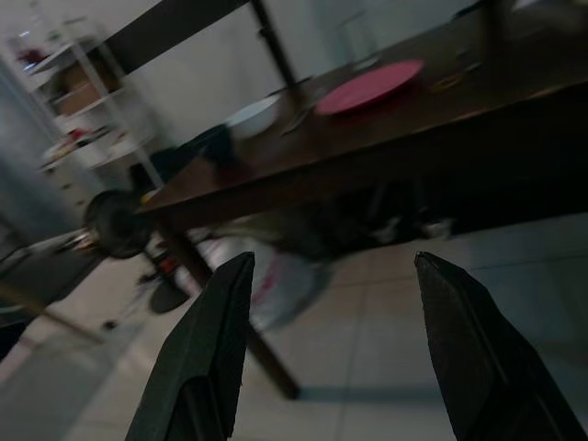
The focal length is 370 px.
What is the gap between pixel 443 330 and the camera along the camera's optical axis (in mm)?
91

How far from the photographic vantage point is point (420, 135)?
0.474 meters

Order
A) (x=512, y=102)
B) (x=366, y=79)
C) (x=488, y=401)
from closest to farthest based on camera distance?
(x=488, y=401), (x=512, y=102), (x=366, y=79)

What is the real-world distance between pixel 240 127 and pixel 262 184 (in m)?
0.286

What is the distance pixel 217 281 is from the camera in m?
0.094

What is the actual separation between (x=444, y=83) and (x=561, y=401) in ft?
1.953

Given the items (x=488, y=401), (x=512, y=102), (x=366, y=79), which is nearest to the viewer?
(x=488, y=401)

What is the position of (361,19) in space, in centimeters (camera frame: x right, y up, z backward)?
(17.2, 47.8, -90.8)

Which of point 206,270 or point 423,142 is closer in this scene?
point 423,142

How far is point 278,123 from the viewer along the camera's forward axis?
32.92 inches

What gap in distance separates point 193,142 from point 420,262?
0.722m

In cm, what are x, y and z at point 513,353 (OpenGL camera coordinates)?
(4.3, -2.7, -7.2)

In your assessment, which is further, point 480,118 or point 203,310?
point 480,118

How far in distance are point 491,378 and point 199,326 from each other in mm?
58

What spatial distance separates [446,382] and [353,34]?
0.979 m

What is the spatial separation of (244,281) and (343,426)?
990mm

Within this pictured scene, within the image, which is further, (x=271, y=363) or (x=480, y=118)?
(x=271, y=363)

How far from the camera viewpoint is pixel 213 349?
72 millimetres

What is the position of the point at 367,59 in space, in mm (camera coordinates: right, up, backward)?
(198, 408, -973)

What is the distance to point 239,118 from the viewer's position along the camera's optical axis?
36.13 inches

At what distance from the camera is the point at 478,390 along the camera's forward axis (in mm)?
73

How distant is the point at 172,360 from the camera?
0.072m

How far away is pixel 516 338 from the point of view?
0.076m
